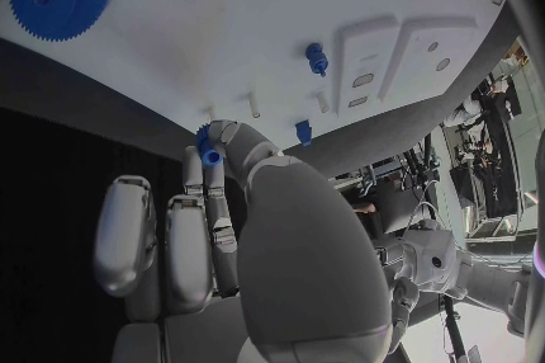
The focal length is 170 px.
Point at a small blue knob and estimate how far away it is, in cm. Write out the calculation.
Location: (318, 61)
Endpoints: (311, 45), (324, 77)
Apparent span = √((324 - 311)² + (77 - 45)²) = 35 px
True span ≈ 2.3 cm
Depth = focal length × true span / apparent span = 170 × 2.3 / 35 = 11.2 cm
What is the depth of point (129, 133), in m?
0.15
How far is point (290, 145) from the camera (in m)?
0.27
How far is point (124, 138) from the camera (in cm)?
15.2
